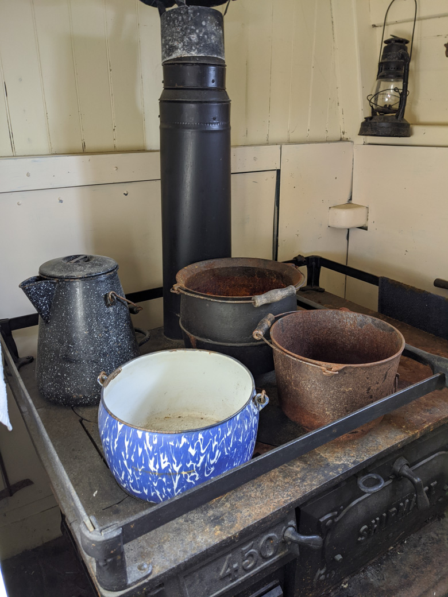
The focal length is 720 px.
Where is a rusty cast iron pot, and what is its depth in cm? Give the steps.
Pixel: (332, 364)
Opposite edges: (277, 378), (403, 346)
Size in pixels = sqrt((403 - 277)^2 + (378 - 346)^2) = 130 px
Physical size: about 20.7 cm
Distance from the camera = focal length * physical size / size in pixels = 720 * 20.7 / 130 = 114.6 cm
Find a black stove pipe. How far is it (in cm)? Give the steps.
Pixel: (193, 148)
Opposite edges: (178, 337), (197, 8)
Size in pixels = sqrt((197 - 178)^2 + (337 - 8)^2) = 330 px
Physical size: about 60.0 cm
Distance from the camera = focal length * physical size / size in pixels = 720 * 60.0 / 330 = 130.9 cm
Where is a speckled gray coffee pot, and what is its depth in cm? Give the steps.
Pixel: (78, 326)
Opposite edges: (77, 404), (81, 255)
Size in pixels = sqrt((81 - 77)^2 + (404 - 255)^2) = 149 px
Physical size: about 24.5 cm
Distance from the camera = focal length * physical size / size in pixels = 720 * 24.5 / 149 = 118.4 cm
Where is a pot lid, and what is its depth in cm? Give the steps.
Pixel: (77, 266)
Opposite edges: (39, 270), (118, 264)
Size in pixels = sqrt((118 - 39)^2 + (270 - 264)^2) = 79 px
Physical size: about 13.0 cm
Distance from the camera = focal length * physical size / size in pixels = 720 * 13.0 / 79 = 118.5 cm
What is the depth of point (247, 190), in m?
1.67
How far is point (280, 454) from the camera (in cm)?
98.6
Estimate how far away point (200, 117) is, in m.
1.28
